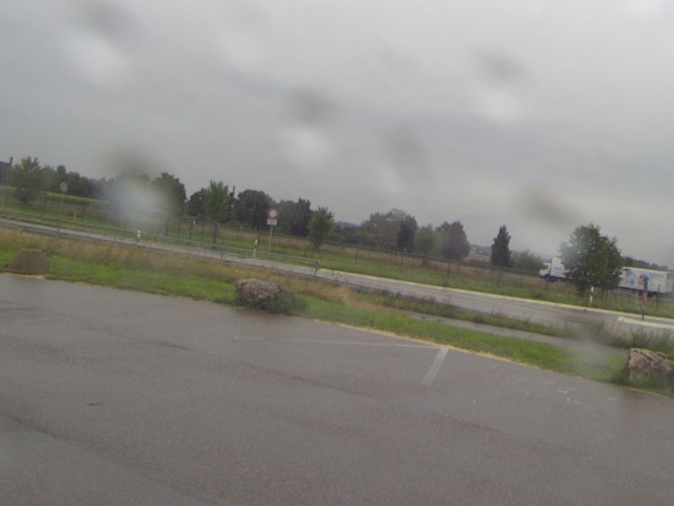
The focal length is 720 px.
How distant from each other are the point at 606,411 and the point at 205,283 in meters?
9.64

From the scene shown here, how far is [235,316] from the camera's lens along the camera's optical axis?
38.5 ft

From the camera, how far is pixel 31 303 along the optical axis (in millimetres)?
10757

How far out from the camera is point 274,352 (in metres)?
8.93

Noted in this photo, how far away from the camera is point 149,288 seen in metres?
13.8

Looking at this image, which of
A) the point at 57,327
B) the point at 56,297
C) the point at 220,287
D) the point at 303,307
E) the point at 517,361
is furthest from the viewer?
the point at 220,287

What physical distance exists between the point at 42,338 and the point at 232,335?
231 centimetres

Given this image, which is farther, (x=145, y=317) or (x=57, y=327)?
(x=145, y=317)

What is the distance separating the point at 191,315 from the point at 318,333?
6.63ft

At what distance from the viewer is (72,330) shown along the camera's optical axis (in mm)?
9121

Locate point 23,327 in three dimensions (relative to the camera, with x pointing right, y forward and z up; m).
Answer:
(-3.64, 9.04, -0.84)

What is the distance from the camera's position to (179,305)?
12.1 metres

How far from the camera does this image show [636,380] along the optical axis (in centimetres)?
916

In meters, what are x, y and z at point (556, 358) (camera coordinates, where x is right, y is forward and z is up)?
(3.35, 10.70, -1.55)

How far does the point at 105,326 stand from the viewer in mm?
9600

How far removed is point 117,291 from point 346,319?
401cm

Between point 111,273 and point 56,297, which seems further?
point 111,273

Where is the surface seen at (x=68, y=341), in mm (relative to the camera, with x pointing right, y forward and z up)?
(-2853, 8226, -927)

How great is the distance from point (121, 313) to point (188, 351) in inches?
107

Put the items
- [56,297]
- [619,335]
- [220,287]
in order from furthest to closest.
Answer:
[619,335] > [220,287] > [56,297]

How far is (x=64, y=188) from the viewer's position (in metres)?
47.2

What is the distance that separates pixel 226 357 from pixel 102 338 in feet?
4.83

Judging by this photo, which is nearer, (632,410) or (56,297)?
(632,410)
